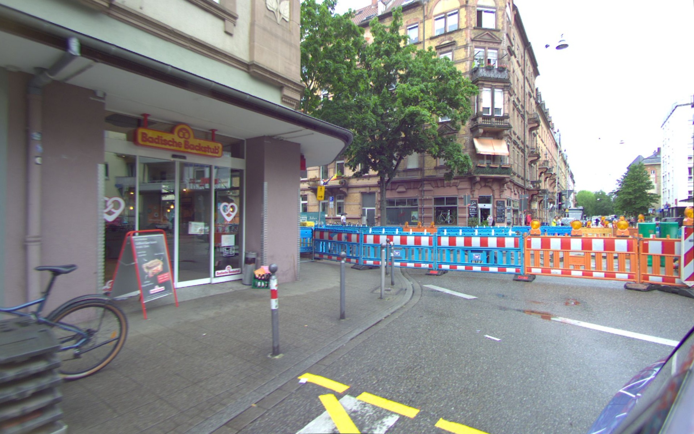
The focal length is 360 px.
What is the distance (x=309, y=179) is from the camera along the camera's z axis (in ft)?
116

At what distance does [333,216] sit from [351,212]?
1996 mm

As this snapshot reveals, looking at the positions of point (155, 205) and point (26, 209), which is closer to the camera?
point (26, 209)

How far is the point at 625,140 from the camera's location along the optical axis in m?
32.8

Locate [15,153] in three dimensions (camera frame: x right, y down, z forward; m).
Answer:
(-3.72, -0.66, 4.09)

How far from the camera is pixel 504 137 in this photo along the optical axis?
90.4 ft

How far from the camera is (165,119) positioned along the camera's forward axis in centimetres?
613

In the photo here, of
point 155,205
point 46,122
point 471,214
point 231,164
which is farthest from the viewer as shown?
point 471,214

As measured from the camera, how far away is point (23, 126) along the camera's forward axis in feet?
13.6

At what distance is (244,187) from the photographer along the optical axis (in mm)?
7467

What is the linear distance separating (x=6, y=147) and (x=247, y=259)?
4.08 meters

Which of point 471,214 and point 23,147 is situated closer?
point 23,147

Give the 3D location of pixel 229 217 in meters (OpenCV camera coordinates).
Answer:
(-2.27, 0.08, 7.20)

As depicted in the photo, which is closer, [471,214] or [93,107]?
[93,107]

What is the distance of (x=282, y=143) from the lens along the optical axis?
25.0 feet

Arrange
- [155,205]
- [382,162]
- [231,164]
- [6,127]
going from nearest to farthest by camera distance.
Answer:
[6,127] < [231,164] < [155,205] < [382,162]

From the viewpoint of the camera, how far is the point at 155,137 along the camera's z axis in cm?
592

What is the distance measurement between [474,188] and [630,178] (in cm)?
6744

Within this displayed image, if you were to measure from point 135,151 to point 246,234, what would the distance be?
258 cm

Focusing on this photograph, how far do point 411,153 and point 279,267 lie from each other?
60.2ft

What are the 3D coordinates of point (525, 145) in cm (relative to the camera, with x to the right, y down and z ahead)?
(1813, -645, 3561)

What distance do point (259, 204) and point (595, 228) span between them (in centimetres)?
2079

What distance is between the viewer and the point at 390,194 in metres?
31.1
